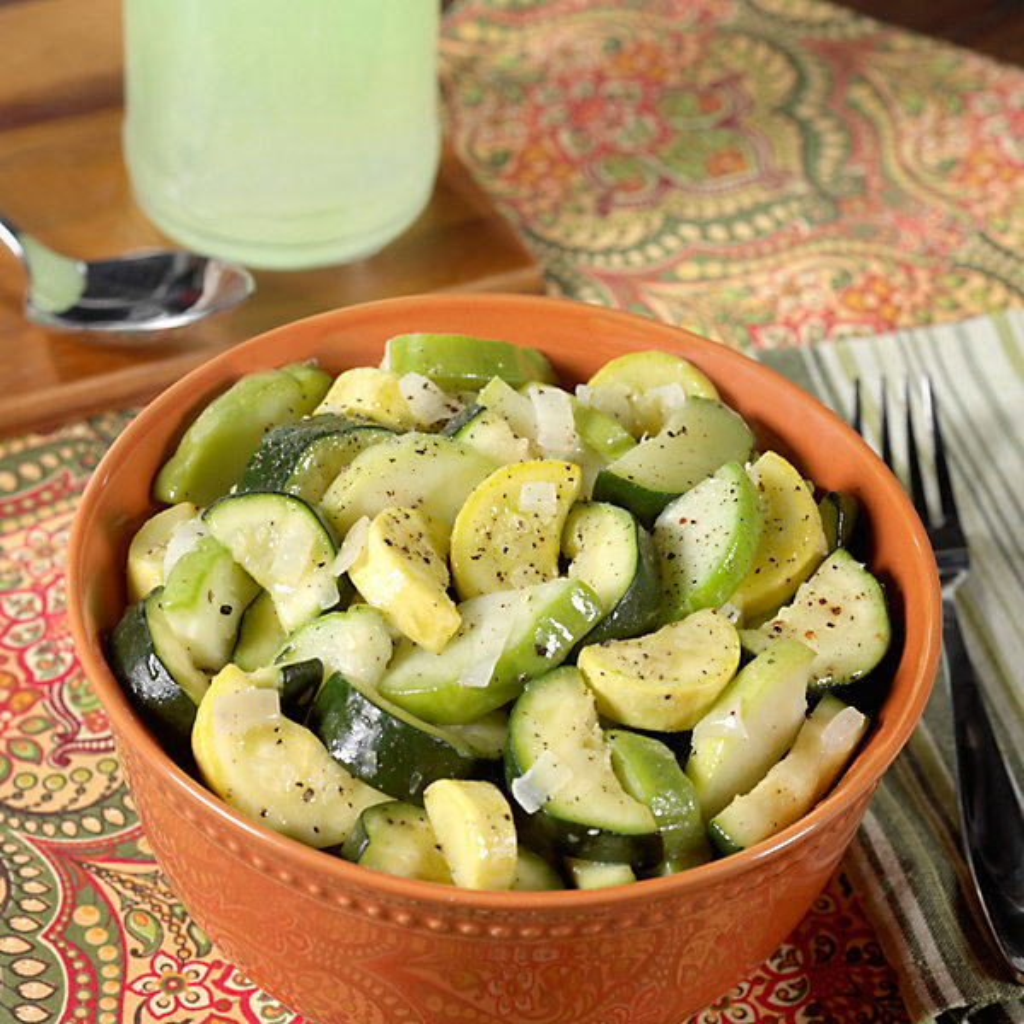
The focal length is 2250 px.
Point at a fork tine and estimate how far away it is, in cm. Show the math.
Pixel: (941, 458)
Endpoints: (927, 378), (951, 523)
Apparent size = sqrt((951 - 927)^2 + (523 - 378)^2) = 147 px
Actual size: about 3.4 cm
Distance from the camera = focal length * actual size / apparent size = 2250 * 3.4 / 147 = 52.0 cm
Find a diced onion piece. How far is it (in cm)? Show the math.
Pixel: (487, 649)
Endpoints: (470, 685), (509, 608)
Apparent size = sqrt((509 - 470)^2 + (685 - 608)^2) = 86 px
Actual size: about 1.5 cm
Distance from the camera = focal length * actual size / apparent size = 2250 * 1.5 / 86 = 39.2 cm
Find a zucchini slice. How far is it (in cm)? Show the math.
Pixel: (492, 651)
Endpoints: (395, 702), (594, 594)
Apparent size = sqrt((594 - 395)^2 + (702 - 594)^2) = 226 px
Actual size: about 3.9 cm
Distance from the camera = focal length * actual size / apparent size = 2250 * 3.9 / 226 = 38.8 cm
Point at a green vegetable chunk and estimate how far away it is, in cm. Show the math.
Pixel: (236, 430)
Endpoints: (157, 500), (311, 366)
Apparent size = sqrt((311 - 157)^2 + (500 - 366)^2) = 204 px
Actual size: about 4.0 cm
Distance from the camera = focal length * actual size / apparent size = 2250 * 4.0 / 204 = 44.1 cm
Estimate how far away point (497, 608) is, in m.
0.399
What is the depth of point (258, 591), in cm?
41.9
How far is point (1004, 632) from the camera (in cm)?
49.9
